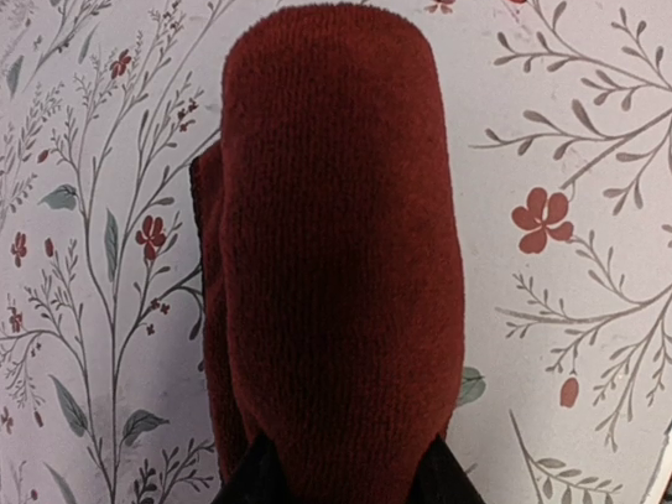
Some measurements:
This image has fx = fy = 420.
What depth would a depth sensor at the camera report for the red towel at [333, 247], in cm? No need to be exact. Reply in plain English.
Answer: The red towel at [333, 247] lies at roughly 7 cm from the camera.
Can you tell how far point [277, 269] is from the camera, in cm? No need to be exact. Reply in plain English.
Answer: The scene depth at point [277, 269] is 7 cm.
Is point [542, 394] nearer to the point the photo was taken from than point [375, 297]? (yes/no)
Answer: No
Which is nearest the camera out of point [134, 310] and point [583, 307]? Reply in plain English.
Answer: Between point [134, 310] and point [583, 307], the lens is nearest to point [583, 307].
Find the distance between point [583, 307] and the red towel at [333, 247]. Answer in cm. No need to be exact. Reply in plain English.
Answer: The direct distance between point [583, 307] and the red towel at [333, 247] works out to 8 cm.
